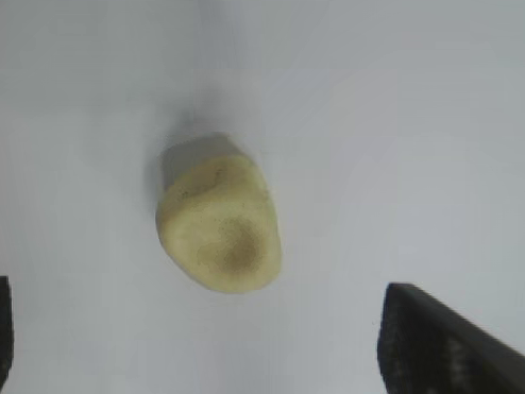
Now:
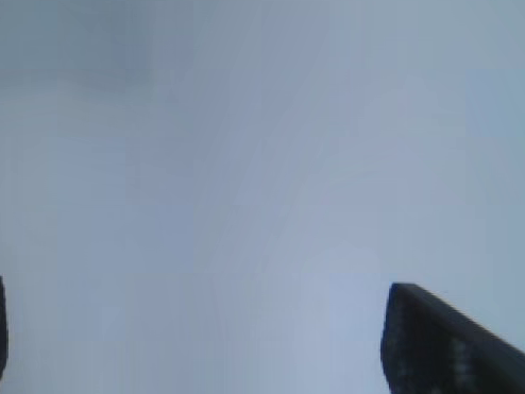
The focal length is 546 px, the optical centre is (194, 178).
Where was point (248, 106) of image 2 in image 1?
out of view
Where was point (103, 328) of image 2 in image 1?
[93, 70]
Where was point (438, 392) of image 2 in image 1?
on the gripper
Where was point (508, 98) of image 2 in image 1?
out of view
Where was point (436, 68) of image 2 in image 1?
out of view
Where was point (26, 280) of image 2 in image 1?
[3, 11]
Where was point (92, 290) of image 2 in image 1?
[79, 23]
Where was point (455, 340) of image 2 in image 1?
on the gripper
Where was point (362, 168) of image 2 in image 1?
out of view
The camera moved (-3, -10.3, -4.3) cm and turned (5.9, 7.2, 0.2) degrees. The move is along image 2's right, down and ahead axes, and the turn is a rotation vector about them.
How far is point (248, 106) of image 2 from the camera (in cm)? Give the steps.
Same point in image 1: out of view, so can't triangulate
Estimated depth ≈ 28.2 cm
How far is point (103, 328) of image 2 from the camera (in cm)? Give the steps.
Same point in image 1: (93, 70)
Lens distortion: small
With the camera's turn undone = (93, 70) rotated by (-5.9, -7.2, -0.2) degrees = (22, 126)
Parallax in y = 126 - 328 = -202 px
Pixels from centre = 126 - 178 = -52 px
Depth = (focal length * move down - pixels from centre * move ahead) / parallax = (546 * (-10.3) - (-52) * (-4.3)) / (-202) = (-5623.8 - 223.6) / (-202) = -5847.4 / (-202) = 28.9 cm
